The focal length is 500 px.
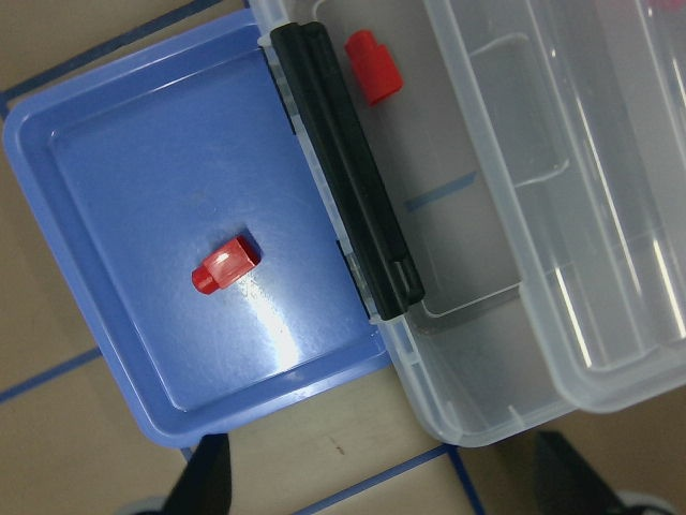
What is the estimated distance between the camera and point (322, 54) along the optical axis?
0.287 m

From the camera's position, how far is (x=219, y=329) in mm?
473

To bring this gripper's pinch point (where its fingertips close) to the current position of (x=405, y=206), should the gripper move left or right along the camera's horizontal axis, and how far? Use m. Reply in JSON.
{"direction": "right", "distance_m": 0.043}

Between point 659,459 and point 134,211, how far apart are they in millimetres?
578

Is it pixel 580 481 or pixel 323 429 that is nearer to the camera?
pixel 580 481

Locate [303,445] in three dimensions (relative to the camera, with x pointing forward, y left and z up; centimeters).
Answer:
(49.2, 4.3, -18.7)

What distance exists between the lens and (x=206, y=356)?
0.476 m

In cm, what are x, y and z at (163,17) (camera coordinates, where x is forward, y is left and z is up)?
(43.6, 16.2, 21.1)

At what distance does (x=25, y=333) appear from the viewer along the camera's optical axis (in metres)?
0.466

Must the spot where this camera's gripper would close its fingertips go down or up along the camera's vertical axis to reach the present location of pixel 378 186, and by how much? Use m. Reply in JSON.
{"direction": "up", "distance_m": 0.101}

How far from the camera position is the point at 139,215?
456mm

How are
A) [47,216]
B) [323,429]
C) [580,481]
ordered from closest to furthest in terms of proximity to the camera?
[580,481] < [47,216] < [323,429]

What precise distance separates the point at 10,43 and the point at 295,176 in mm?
275

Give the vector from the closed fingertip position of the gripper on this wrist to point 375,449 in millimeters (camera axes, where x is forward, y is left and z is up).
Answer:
(335, -16, -133)

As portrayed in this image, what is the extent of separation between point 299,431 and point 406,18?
1.316ft

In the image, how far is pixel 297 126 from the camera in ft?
0.971

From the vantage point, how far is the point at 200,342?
47.4 centimetres

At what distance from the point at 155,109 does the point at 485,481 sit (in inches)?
18.90

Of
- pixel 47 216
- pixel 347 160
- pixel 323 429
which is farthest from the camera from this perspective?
pixel 323 429

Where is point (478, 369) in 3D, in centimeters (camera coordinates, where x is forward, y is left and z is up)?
(39.1, -10.3, -8.9)

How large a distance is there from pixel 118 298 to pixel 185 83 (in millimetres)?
207

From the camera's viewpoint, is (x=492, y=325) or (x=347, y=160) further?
(x=492, y=325)

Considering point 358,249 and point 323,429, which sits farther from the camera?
point 323,429

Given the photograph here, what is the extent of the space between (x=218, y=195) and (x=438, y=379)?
10.25 inches

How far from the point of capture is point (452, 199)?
1.526ft

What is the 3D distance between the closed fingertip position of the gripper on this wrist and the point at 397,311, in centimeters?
14.0

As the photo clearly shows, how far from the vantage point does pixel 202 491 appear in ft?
0.386
